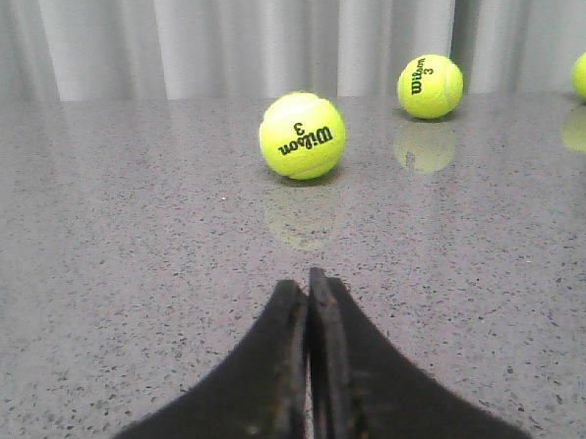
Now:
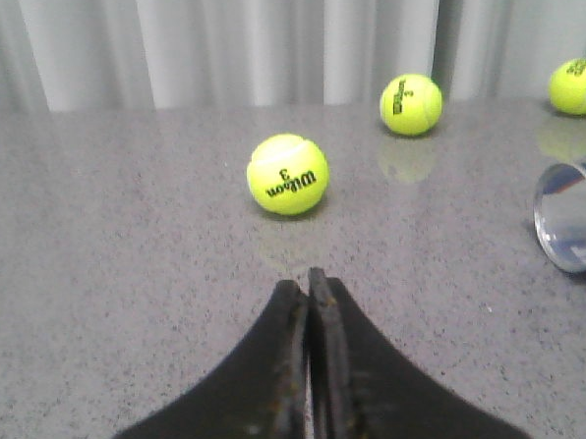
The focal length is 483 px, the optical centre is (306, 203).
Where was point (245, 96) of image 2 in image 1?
[258, 89]
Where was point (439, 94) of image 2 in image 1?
[459, 74]
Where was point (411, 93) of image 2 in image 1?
[431, 71]
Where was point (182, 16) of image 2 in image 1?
[197, 4]
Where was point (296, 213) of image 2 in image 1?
[310, 178]
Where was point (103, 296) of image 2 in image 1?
[100, 245]
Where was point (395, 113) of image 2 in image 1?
[414, 93]
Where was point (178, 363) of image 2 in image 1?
[178, 304]
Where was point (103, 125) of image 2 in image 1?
[113, 112]
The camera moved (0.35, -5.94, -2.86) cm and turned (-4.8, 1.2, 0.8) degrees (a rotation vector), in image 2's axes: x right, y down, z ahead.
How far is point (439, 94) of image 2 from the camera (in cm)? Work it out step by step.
In image 1: (459, 74)
Lens distortion: small
Without the rotation = (459, 74) rotated by (4.8, -1.2, -0.8) degrees = (450, 28)
Shift in y = 28 - 94 = -66 px
Pixels from centre = 28 - 203 = -175 px
Depth = (focal length · move down - pixels from centre · move ahead) / shift = (483 · (-5.94) - (-175) · (-2.86)) / (-66) = (-2869.02 - 500.5) / (-66) = -3369.52 / (-66) = 51.1 cm
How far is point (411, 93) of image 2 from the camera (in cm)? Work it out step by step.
In image 1: (431, 71)
Lens distortion: small
Without the rotation = (431, 71) rotated by (4.8, -1.2, -0.8) degrees = (421, 25)
Shift in y = 25 - 93 = -68 px
Pixels from centre = 25 - 203 = -178 px
Depth = (focal length · move down - pixels from centre · move ahead) / shift = (483 · (-5.94) - (-178) · (-2.86)) / (-68) = (-2869.02 - 509.08) / (-68) = -3378.1 / (-68) = 49.7 cm
